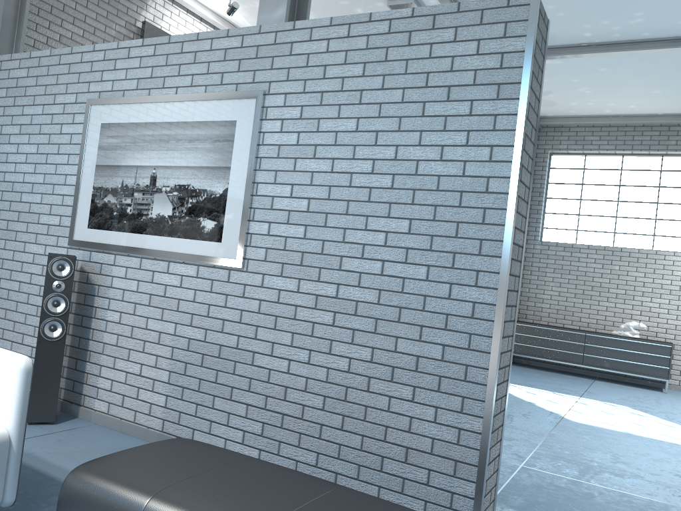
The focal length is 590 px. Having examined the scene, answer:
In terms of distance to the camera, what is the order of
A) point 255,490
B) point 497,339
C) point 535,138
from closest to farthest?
point 255,490, point 497,339, point 535,138

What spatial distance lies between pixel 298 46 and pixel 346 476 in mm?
2282

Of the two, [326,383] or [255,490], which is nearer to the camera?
[255,490]

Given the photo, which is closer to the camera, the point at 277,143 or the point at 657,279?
the point at 277,143

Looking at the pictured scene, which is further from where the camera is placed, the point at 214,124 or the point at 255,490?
the point at 214,124

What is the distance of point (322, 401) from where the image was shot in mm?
3010

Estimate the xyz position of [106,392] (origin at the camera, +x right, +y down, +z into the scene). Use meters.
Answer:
(-1.49, 0.87, 3.75)

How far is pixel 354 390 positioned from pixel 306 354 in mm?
327

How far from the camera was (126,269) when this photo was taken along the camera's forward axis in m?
3.75

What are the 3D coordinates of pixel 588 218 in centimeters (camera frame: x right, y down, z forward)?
(399, -59, 947)

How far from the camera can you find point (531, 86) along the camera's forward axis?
2.70 metres

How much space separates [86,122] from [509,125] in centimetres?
285

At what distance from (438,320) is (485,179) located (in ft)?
2.24

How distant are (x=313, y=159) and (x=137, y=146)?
1.32 m

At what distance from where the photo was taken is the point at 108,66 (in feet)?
13.1

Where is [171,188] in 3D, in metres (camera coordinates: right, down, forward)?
(-1.03, -0.41, 3.60)

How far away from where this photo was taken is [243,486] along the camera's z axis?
2101 mm

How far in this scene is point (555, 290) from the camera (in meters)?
9.44

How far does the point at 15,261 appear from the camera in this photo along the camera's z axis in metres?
4.29

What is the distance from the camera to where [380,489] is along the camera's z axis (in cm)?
282

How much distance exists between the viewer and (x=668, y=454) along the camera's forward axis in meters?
4.75

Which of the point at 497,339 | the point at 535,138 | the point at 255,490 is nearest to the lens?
the point at 255,490

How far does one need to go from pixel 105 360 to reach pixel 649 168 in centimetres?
848
